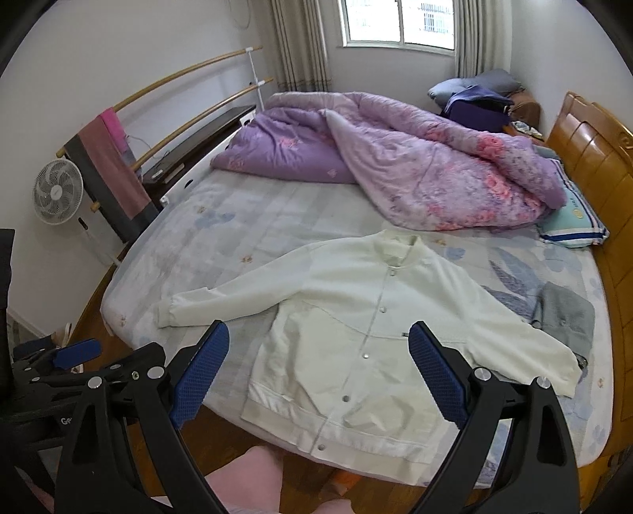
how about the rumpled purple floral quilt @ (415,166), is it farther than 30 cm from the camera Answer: Yes.
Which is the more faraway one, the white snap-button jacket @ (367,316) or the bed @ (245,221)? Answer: The bed.
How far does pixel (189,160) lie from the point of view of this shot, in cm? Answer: About 182.2 cm.
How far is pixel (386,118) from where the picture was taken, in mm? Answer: About 1136 mm.
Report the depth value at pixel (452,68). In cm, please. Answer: About 189.3 cm.
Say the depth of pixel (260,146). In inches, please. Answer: About 43.7 in.
